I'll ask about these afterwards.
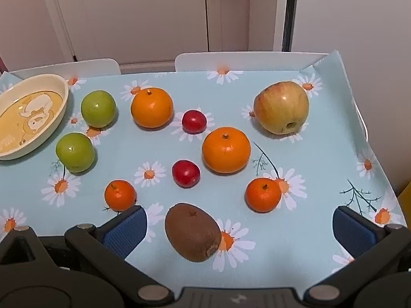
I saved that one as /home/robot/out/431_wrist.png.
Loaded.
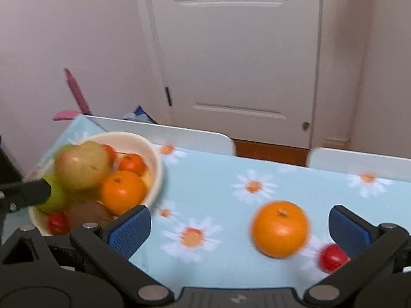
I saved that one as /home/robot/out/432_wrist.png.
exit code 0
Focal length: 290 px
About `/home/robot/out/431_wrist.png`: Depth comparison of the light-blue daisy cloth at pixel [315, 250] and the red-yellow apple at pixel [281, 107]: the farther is the red-yellow apple.
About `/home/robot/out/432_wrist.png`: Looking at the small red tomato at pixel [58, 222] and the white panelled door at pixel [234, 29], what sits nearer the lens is the small red tomato.
